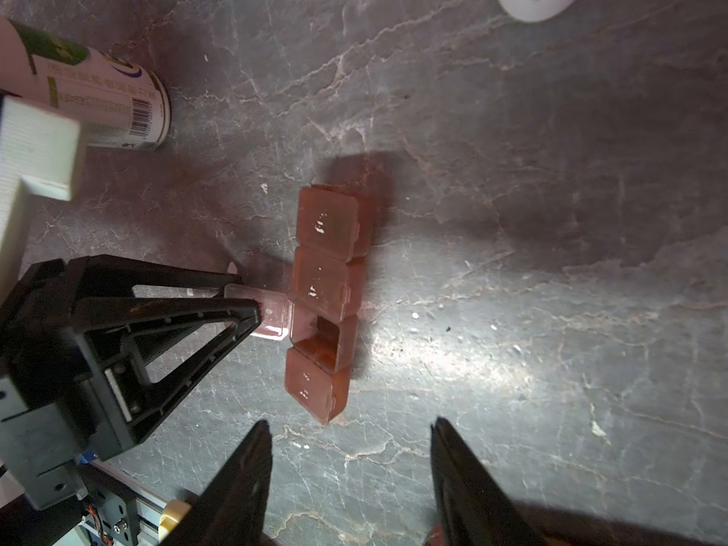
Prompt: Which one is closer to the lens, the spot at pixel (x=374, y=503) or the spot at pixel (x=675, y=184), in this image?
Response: the spot at pixel (x=675, y=184)

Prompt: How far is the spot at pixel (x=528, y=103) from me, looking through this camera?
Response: 13.0 cm

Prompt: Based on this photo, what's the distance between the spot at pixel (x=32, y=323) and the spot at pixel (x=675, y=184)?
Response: 24.9 cm

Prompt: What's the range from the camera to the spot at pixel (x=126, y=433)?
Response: 12.9 cm

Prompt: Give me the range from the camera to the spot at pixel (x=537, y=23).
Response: 12.3 cm

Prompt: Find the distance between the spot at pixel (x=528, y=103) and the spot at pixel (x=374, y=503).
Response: 23.1 cm

